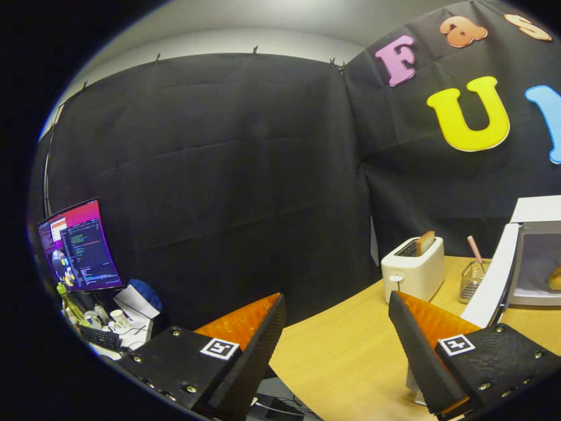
[request] Determine whether the toaster at (412,270) is located at a distance greater than 50 centimetres from the camera. Answer in JSON.
[reply] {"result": false}
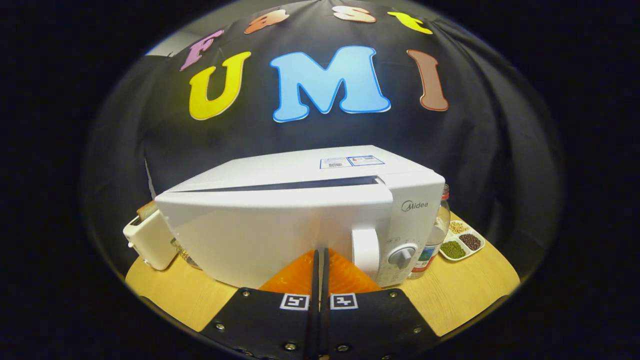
[request] Determine whether the point at (367,75) is located at a distance greater than 18 centimetres from the camera. Answer in JSON.
[reply] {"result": true}
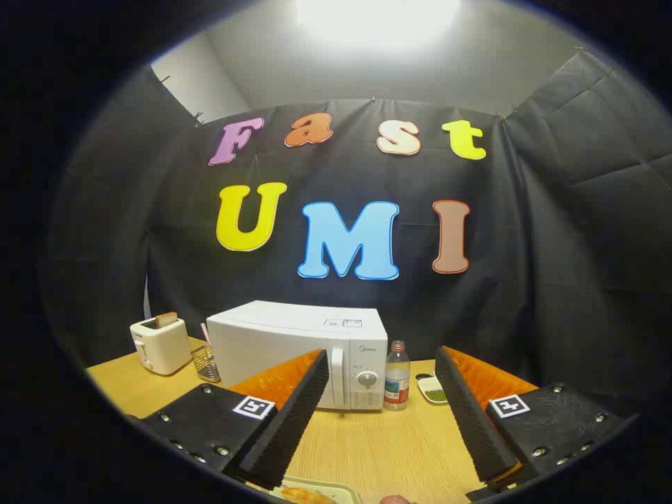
[request] Determine whether the point at (246,340) is located at a distance greater than 70 centimetres from the camera. Answer in JSON.
[reply] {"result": false}
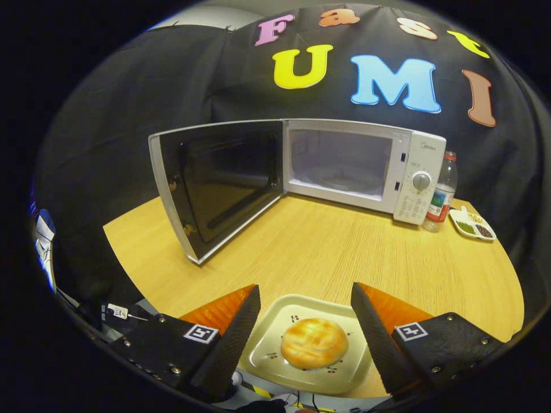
[request] Determine whether the wooden table at (324,252) is located at a distance greater than 60 centimetres from the camera. Answer in JSON.
[reply] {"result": false}
